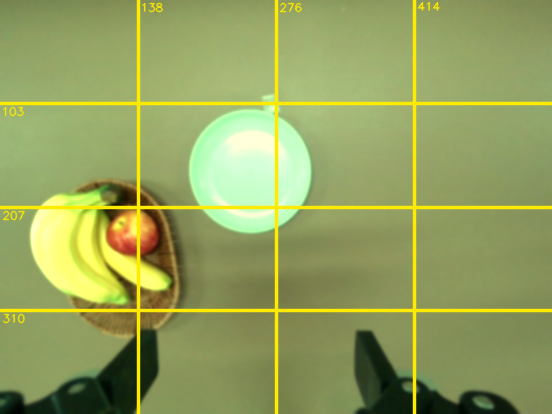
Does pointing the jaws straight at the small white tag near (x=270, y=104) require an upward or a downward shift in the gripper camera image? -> Up
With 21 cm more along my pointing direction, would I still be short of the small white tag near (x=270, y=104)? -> Yes
